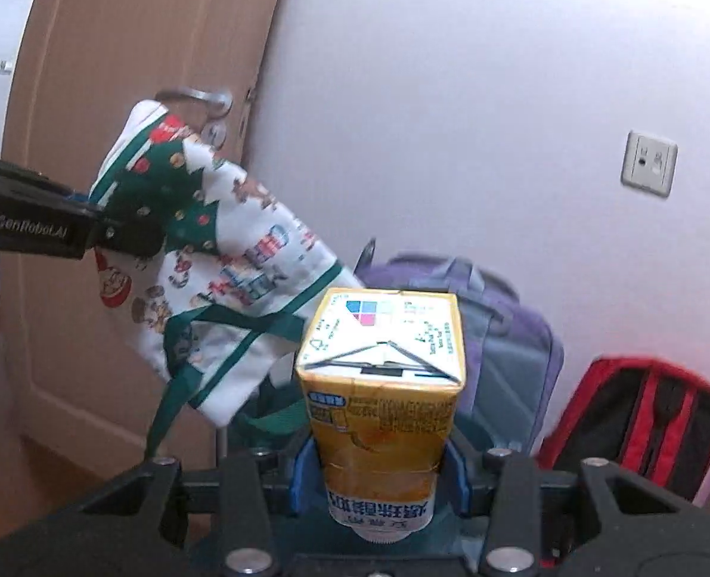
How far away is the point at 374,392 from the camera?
0.10m

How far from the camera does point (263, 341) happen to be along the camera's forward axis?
0.24 m

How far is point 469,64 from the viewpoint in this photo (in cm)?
66.4

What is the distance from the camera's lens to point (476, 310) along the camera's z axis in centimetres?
51.2

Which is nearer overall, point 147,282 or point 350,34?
point 147,282

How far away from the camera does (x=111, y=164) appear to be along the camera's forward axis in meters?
0.19

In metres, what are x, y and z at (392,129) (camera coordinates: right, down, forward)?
(0.062, -0.279, 0.740)

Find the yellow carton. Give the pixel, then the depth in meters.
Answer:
(382, 394), 0.103 meters

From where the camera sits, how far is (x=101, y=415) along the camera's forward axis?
39.32 inches

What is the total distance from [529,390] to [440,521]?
0.26m

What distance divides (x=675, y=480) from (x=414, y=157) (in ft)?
2.24

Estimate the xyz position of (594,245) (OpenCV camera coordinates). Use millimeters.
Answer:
(372, -74, 621)

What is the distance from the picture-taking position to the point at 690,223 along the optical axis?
540mm

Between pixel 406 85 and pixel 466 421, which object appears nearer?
pixel 466 421

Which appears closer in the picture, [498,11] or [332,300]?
[332,300]

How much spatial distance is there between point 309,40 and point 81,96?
1.772 ft

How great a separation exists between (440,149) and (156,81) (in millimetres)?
583

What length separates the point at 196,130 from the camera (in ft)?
2.52
